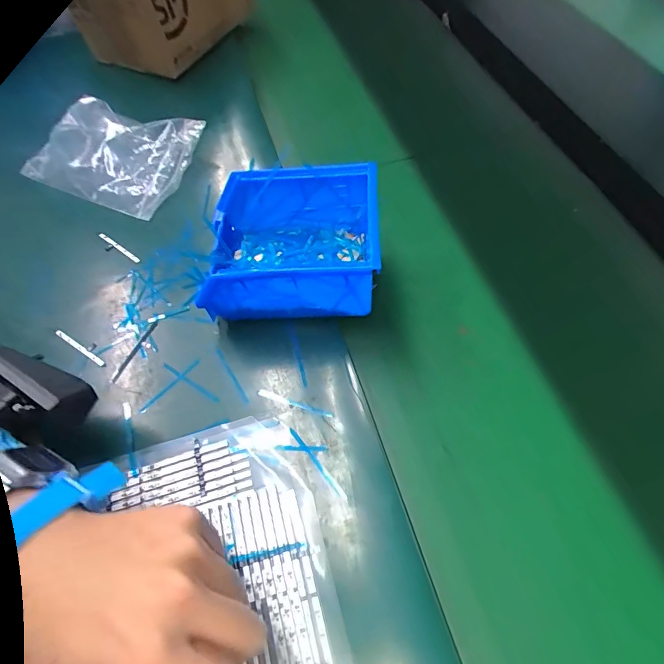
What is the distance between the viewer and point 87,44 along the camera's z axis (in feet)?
2.014

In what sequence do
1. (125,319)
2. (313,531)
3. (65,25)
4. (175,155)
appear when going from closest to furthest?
(313,531) → (125,319) → (175,155) → (65,25)

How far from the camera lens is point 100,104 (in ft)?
1.610

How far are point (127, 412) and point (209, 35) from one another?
1.761ft

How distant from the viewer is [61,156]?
490 mm

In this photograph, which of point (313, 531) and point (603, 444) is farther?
point (603, 444)

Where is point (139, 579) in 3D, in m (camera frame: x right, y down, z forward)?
(-0.087, 0.111, 0.193)

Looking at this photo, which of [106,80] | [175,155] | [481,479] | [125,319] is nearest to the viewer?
[125,319]

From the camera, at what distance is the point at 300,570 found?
263 mm

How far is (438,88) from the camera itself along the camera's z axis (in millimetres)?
1047

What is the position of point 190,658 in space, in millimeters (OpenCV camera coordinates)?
(-59, 137, 179)

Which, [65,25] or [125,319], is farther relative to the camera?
[65,25]

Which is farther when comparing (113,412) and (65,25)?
(65,25)

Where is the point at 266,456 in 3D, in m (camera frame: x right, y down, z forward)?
(-0.046, 0.087, 0.300)

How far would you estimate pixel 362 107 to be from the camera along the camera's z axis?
106.6 centimetres

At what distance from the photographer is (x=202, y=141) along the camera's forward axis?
19.26 inches

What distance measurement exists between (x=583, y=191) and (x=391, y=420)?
11.75 inches

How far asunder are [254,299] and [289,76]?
761mm

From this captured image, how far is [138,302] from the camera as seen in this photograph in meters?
0.381

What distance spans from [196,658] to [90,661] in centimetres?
4.3

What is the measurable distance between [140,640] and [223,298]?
215 millimetres

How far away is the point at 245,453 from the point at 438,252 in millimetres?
242

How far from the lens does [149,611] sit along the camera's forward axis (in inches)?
7.29
